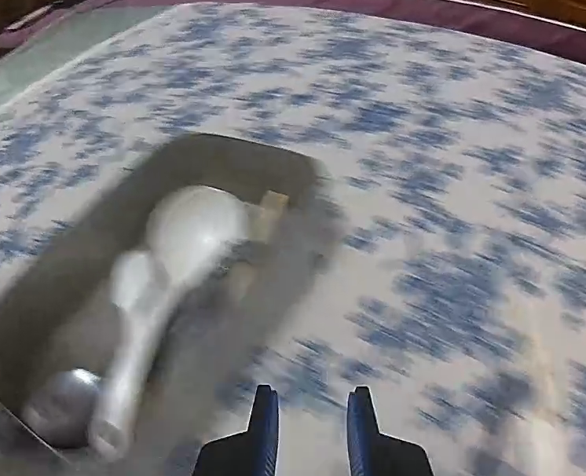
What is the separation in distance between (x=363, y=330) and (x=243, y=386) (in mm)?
71

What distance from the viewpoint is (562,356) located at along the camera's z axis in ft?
0.751

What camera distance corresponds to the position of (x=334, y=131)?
1.325 feet

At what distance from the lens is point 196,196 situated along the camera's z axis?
0.996 feet

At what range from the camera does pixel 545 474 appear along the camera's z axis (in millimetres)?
183

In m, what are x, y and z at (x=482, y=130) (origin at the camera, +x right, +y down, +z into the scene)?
(0.163, -0.096, 0.392)

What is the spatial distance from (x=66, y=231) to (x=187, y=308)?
85 mm

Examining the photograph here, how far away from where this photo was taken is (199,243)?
0.289m

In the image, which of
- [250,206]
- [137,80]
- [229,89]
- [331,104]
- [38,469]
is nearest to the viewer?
[38,469]

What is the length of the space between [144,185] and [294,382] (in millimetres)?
163

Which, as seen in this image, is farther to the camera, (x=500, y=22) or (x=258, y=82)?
(x=500, y=22)

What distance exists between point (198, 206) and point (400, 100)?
237 millimetres

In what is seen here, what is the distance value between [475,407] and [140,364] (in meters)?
0.169

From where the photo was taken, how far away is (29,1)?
57.03 inches

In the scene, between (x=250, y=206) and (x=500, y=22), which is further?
(x=500, y=22)

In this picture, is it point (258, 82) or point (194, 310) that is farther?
point (258, 82)

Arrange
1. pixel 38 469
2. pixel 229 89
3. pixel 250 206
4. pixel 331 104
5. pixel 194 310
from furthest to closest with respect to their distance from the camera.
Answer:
pixel 229 89, pixel 331 104, pixel 250 206, pixel 194 310, pixel 38 469

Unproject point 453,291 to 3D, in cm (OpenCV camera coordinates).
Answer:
(9.3, 3.0, 26.9)

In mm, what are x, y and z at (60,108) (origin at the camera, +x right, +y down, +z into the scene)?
(-275, -159, 516)

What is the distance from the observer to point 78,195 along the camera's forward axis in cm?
37.7

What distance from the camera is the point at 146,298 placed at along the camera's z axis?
0.263 meters

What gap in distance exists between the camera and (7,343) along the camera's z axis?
23.4cm

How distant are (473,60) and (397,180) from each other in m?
0.260
